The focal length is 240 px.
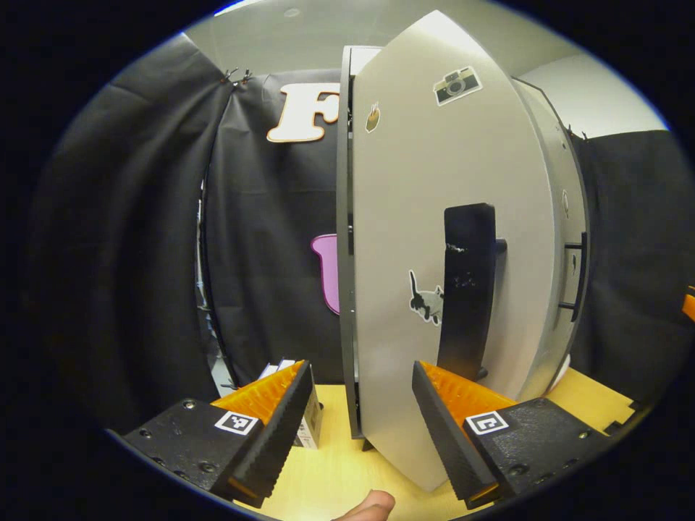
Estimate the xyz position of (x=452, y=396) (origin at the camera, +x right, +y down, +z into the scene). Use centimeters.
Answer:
(5.0, 7.6, 8.6)

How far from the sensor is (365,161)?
0.258 meters

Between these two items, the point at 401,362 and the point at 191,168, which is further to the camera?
the point at 191,168

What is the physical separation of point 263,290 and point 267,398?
57.9cm

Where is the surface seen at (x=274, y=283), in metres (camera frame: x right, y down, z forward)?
(-0.209, 0.072, 0.631)

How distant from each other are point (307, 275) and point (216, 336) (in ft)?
1.197

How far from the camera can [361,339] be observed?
0.295 metres

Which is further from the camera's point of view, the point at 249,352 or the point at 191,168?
the point at 249,352

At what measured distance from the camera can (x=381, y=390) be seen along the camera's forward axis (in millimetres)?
258

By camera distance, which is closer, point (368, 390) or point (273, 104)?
point (368, 390)

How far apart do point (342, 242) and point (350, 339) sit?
0.153m

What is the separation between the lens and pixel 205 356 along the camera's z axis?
535mm

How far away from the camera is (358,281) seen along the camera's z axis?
0.291 m

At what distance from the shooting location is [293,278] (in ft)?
2.080

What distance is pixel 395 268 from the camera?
0.222 metres

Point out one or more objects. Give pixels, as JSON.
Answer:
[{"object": "black handle", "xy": [470, 289]}, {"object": "wooden table", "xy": [336, 477]}]

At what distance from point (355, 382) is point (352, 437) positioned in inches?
7.49

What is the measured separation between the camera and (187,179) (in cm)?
48.8
